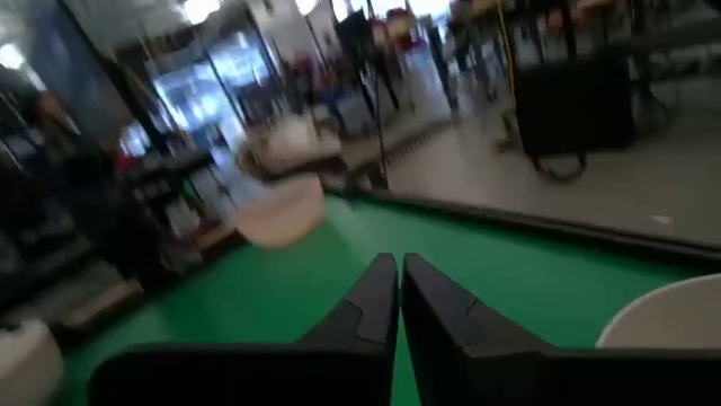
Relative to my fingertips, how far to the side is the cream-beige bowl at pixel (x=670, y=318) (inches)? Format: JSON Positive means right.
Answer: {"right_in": 6.6}
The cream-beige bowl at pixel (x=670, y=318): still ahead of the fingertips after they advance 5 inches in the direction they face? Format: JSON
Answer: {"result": false}
